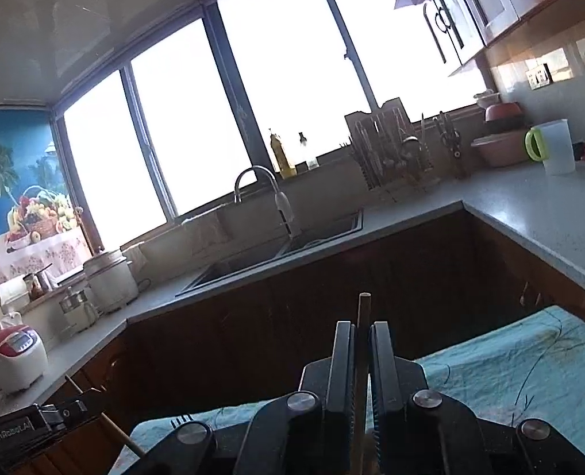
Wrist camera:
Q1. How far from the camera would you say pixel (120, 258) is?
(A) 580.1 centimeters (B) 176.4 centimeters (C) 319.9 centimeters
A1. (B) 176.4 centimeters

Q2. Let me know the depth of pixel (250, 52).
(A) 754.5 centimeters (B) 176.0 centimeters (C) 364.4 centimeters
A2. (B) 176.0 centimeters

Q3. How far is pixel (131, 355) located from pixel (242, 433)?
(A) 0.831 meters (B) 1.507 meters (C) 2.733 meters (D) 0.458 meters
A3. (B) 1.507 meters

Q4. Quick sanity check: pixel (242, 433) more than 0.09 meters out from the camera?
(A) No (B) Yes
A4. (A) No

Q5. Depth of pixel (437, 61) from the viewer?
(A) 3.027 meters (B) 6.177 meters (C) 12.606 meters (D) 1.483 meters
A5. (D) 1.483 meters

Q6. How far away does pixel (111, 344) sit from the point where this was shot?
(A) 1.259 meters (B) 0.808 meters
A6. (A) 1.259 meters

